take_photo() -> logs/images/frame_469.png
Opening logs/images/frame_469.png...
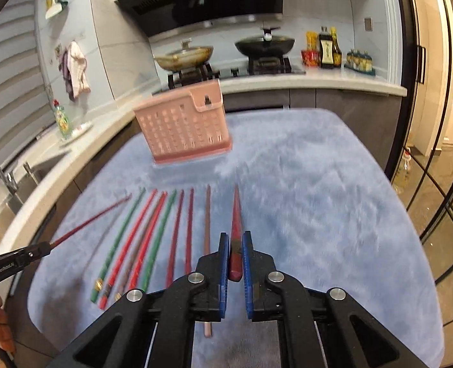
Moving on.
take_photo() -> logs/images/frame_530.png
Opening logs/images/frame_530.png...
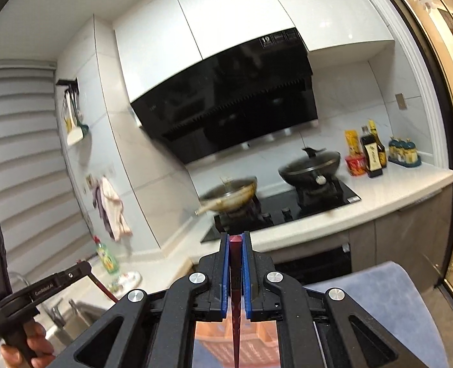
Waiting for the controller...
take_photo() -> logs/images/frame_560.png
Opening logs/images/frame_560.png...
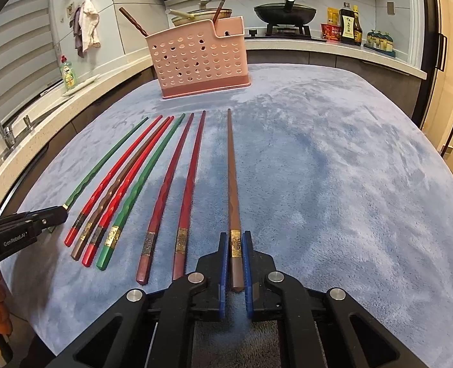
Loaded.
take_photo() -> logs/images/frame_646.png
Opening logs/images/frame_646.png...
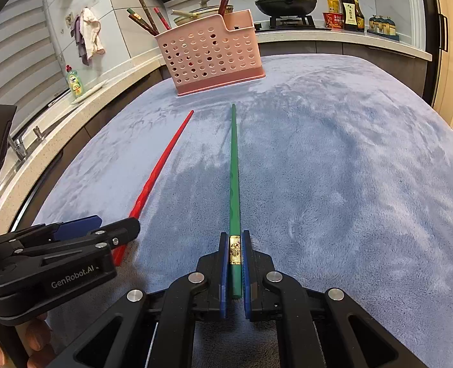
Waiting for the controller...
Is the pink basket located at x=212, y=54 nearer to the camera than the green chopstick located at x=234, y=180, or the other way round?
green chopstick
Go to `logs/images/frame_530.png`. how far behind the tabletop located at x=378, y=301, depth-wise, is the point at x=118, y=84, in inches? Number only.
23.0
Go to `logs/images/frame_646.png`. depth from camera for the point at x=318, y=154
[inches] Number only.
6.3
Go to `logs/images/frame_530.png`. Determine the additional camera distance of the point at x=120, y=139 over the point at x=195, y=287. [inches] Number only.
30.3
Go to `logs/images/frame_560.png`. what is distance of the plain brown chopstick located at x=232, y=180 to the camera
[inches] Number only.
6.6
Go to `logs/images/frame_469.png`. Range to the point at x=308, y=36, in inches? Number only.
37.8
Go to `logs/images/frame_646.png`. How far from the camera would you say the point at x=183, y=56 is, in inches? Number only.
12.5
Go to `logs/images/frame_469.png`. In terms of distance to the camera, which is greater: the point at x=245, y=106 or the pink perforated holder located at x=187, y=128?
point at x=245, y=106
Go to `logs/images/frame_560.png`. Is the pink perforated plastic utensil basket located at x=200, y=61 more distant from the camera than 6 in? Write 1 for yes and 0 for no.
1
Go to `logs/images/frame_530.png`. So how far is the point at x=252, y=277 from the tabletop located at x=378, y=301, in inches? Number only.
18.4
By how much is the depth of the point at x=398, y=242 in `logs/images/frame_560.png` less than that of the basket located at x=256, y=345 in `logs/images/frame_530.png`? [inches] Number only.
6.3
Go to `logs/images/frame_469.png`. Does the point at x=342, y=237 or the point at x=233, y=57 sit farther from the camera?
point at x=233, y=57
